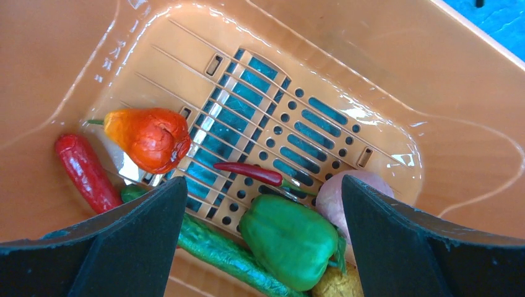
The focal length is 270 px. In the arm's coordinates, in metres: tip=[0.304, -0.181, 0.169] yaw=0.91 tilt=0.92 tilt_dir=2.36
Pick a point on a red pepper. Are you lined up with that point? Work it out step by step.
Red pepper: pixel (73, 148)
Spot straight below the gripper: (245, 171)
Offset right in the image ≈ -0.148 m
Offset up in the image ≈ 0.023 m
Image right, in the arm's axes = (cos(yaw), sin(yaw)) = (cos(0.91), sin(0.91)) = (0.614, 0.790)
Image up, in the arm's axes = (-sin(yaw), cos(yaw)) = (-0.790, 0.614)
Move = offset right × image right + offset up × image up = -0.148 × (0.614, 0.790) + 0.023 × (-0.790, 0.614) = (-0.109, -0.103) m
Target = tip + move = (0.304, -0.181) + (-0.109, -0.103) = (0.195, -0.284) m
Length of the move = √((-0.109)² + (-0.103)²) = 0.150 m
Lined up (within 0.02 m)? 0.150 ≥ 0.02, so no
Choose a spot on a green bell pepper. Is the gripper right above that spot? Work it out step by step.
Green bell pepper: pixel (294, 241)
Spot straight below the gripper: (245, 171)
Offset right in the image ≈ 0.038 m
Offset up in the image ≈ -0.057 m
Image right, in the arm's axes = (cos(yaw), sin(yaw)) = (cos(0.91), sin(0.91)) = (0.614, 0.790)
Image up, in the arm's axes = (-sin(yaw), cos(yaw)) = (-0.790, 0.614)
Move = offset right × image right + offset up × image up = 0.038 × (0.614, 0.790) + (-0.057) × (-0.790, 0.614) = (0.068, -0.005) m
Target = tip + move = (0.304, -0.181) + (0.068, -0.005) = (0.372, -0.186) m
Length of the move = √(0.068² + (-0.005)²) = 0.068 m
Lined up (within 0.02 m)? 0.068 ≥ 0.02, so no
